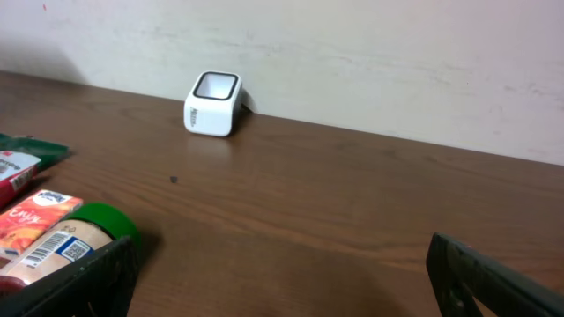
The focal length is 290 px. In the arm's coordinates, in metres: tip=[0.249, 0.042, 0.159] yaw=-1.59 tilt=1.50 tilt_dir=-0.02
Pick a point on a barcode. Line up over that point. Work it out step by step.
Barcode: at (57, 239)
Where the gripper would land: below the image
Offset right in the image ≈ -0.163 m
Offset up in the image ≈ 0.091 m
Image right, in the arm's axes = (cos(yaw), sin(yaw)) = (cos(-1.59), sin(-1.59)) = (-0.019, -1.000)
Image up, in the arm's axes = (-sin(yaw), cos(yaw)) = (1.000, -0.019)
Move = offset right × image right + offset up × image up = -0.163 × (-0.019, -1.000) + 0.091 × (1.000, -0.019) = (0.094, 0.161) m
New position = tip + move = (0.249, 0.042) + (0.094, 0.161) = (0.343, 0.203) m
Length of the move = √(0.094² + 0.161²) = 0.186 m
Lined up before moving (within 0.02 m)? 0.186 ≥ 0.02, so no
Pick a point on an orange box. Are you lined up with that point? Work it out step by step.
Orange box: at (38, 212)
Where the gripper would land: below the image
Offset right in the image ≈ -0.238 m
Offset up in the image ≈ 0.157 m
Image right, in the arm's axes = (cos(yaw), sin(yaw)) = (cos(-1.59), sin(-1.59)) = (-0.019, -1.000)
Image up, in the arm's axes = (-sin(yaw), cos(yaw)) = (1.000, -0.019)
Move = offset right × image right + offset up × image up = -0.238 × (-0.019, -1.000) + 0.157 × (1.000, -0.019) = (0.162, 0.235) m
New position = tip + move = (0.249, 0.042) + (0.162, 0.235) = (0.411, 0.277) m
Length of the move = √(0.162² + 0.235²) = 0.285 m
Lined up (within 0.02 m)? 0.285 ≥ 0.02, so no
